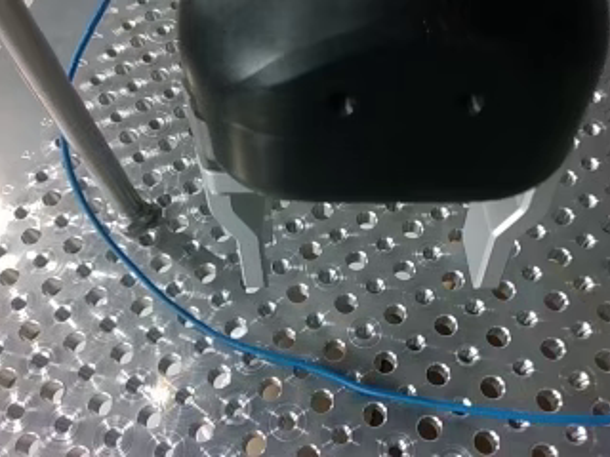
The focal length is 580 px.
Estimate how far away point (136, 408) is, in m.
0.216
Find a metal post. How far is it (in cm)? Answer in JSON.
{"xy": [12, 23], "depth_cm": 15.8}
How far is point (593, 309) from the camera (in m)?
0.227
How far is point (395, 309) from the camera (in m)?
0.233
